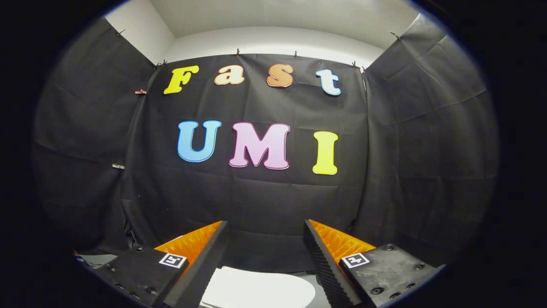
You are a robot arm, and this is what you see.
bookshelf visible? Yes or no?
no
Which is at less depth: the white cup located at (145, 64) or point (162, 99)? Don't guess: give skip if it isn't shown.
skip
how much farther is point (325, 75) compared to point (344, 149)
(in mm)
approx. 216 mm
Find any booth wall and give the pixel. Don't guess: give skip if it isn't shown.
(263, 203)
